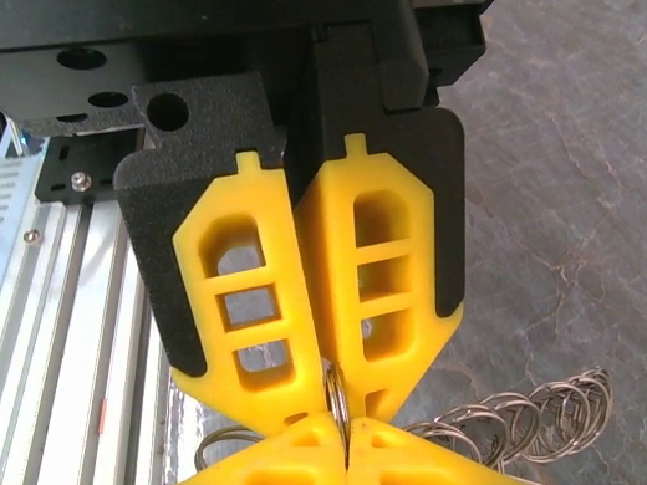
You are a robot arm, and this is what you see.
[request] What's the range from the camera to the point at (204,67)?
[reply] 0.086 metres
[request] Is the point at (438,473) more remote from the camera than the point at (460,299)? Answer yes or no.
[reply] no
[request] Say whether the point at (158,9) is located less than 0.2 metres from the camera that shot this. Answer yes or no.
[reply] yes
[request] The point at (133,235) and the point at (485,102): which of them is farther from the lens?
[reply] the point at (485,102)
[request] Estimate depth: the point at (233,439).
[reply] 0.254 metres
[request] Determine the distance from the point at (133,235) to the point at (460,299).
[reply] 0.061 metres
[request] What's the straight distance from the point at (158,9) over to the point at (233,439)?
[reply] 0.227 metres
